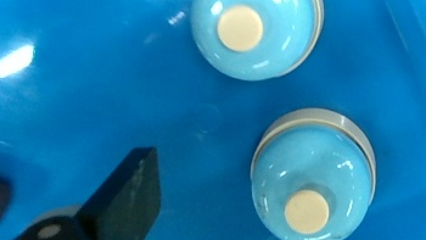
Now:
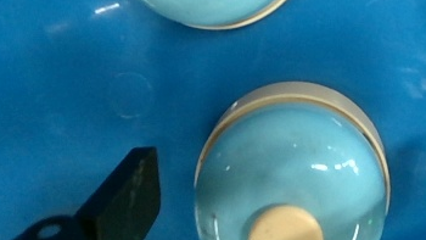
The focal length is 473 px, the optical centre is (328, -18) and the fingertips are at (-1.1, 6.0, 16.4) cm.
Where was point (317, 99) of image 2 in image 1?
[326, 121]
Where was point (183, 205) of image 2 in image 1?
[242, 189]
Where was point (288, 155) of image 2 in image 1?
[308, 159]
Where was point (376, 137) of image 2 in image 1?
[367, 143]
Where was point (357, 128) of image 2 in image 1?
[352, 140]
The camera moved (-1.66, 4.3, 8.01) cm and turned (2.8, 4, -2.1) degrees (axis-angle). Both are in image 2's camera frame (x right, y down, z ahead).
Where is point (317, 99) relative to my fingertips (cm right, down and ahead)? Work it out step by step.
Same point in image 1: (326, 121)
Lens distortion: small
With the camera's turn undone = (326, 121) rotated by (-2.8, -4, 2.1) degrees = (287, 146)
Disparity in y = 146 − 99 = 47 px
Pixels from centre = 146 − (-18) = 164 px
Depth = (focal length × move down − pixels from centre × move ahead) / disparity = (473 × 4.3 − 164 × 8.01) / 47 = (2033.9 − 1313.64) / 47 = 720.26 / 47 = 15.3 cm
Right of the camera = (x − centre x) × depth / focal length = (317 − 328) × 15.3 / 473 = -0.4 cm
Down from the camera = (y − centre y) × depth / focal length = (99 − (-18)) × 15.3 / 473 = 3.8 cm
Offset = (right, down, depth) − fingertips = (-0.4, 3.8, 15.3) − (-1.1, 6.0, 16.4) = (0.7, -2.2, -1.1) cm
Between the fingers? no
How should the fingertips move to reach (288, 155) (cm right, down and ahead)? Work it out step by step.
Same point in image 1: (308, 159)
Lens distortion: small
With the camera's turn undone = (308, 159) rotated by (-2.8, -4, 2.1) degrees = (267, 186)
Disparity in y = 186 − 155 = 31 px
Pixels from centre = 186 − (-18) = 204 px
Depth = (focal length × move down − pixels from centre × move ahead) / disparity = (473 × 4.3 − 204 × 8.01) / 31 = (2033.9 − 1634.04) / 31 = 399.86 / 31 = 12.9 cm
Right of the camera = (x − centre x) × depth / focal length = (288 − 328) × 12.9 / 473 = -1.1 cm
Down from the camera = (y − centre y) × depth / focal length = (155 − (-18)) × 12.9 / 473 = 4.7 cm
Offset = (right, down, depth) − fingertips = (-1.1, 4.7, 12.9) − (-1.1, 6.0, 16.4) = (0.0, -1.3, -3.5) cm
Between the fingers? maybe
